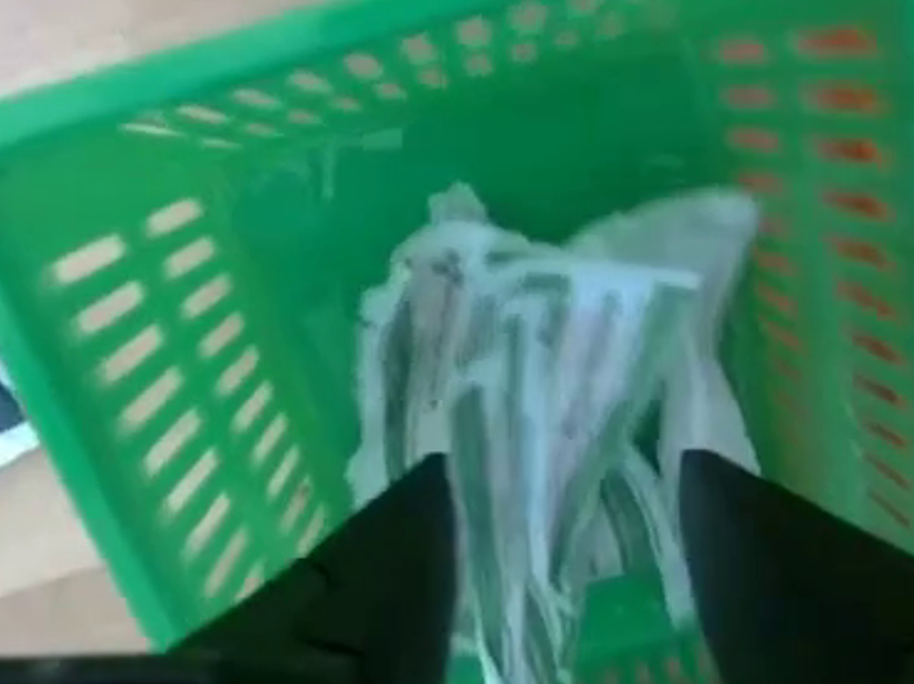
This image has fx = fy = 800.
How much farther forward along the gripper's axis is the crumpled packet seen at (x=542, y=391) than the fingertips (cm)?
0.8 cm
